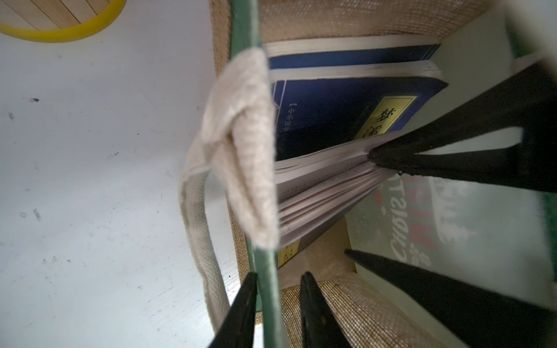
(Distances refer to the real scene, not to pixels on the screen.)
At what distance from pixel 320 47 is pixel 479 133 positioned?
0.08 metres

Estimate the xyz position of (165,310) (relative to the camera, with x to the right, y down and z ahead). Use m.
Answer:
(-0.129, 0.152, 0.226)

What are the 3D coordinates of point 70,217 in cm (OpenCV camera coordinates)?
(-21.7, 4.7, 20.5)

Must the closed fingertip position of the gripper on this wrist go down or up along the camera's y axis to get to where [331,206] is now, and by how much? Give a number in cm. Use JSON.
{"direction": "up", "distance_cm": 3.1}

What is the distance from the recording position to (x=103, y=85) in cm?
21.9

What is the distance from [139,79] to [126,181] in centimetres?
11.4

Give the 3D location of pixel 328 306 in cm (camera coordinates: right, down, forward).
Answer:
(1.9, 4.7, 7.2)

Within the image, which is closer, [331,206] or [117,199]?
[331,206]

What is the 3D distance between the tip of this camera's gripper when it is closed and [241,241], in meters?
0.17

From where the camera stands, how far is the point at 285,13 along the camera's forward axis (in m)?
0.09

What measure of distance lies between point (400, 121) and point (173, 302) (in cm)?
29.7

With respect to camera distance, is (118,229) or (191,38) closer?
(118,229)

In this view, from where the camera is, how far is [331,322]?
0.06 metres

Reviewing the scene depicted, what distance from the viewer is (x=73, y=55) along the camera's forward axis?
212 mm

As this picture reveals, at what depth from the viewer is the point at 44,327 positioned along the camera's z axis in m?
0.20

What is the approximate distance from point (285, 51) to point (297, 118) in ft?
0.13

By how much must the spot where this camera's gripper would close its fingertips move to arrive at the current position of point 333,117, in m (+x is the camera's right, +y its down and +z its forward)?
(0.040, -0.086, 0.045)

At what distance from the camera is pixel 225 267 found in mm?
246

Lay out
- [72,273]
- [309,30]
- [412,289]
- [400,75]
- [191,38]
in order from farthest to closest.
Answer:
[191,38]
[72,273]
[400,75]
[309,30]
[412,289]

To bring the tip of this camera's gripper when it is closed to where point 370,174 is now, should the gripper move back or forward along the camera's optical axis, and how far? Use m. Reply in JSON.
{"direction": "forward", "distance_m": 0.030}

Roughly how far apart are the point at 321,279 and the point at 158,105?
303 millimetres

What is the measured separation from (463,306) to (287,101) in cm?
11.0

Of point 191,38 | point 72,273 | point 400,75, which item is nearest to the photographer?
point 400,75

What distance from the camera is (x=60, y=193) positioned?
8.00 inches

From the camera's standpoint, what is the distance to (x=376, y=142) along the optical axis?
13.2 centimetres

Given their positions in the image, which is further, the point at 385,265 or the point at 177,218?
the point at 177,218

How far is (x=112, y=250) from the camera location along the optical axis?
214 millimetres
